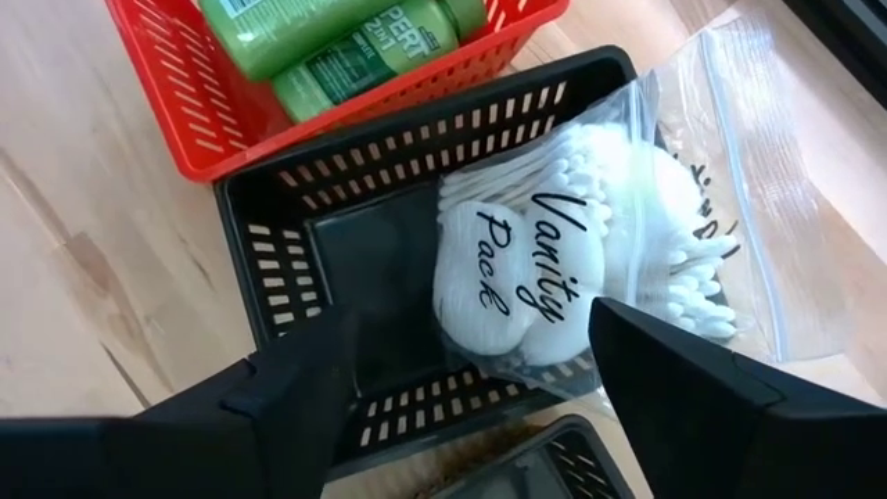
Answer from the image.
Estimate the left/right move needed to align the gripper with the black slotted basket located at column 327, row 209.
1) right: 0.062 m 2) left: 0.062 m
2)
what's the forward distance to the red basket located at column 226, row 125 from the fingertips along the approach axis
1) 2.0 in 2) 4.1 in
2)
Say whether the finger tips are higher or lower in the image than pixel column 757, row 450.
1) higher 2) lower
1)
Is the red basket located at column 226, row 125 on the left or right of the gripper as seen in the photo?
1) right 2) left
2)
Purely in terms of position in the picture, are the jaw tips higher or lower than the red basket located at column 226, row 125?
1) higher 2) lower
2)
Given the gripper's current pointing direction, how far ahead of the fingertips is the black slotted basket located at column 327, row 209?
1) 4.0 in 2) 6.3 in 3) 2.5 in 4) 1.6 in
1)
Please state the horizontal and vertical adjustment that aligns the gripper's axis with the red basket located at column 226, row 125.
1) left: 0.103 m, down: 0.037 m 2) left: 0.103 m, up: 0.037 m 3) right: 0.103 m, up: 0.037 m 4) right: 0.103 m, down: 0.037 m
2)
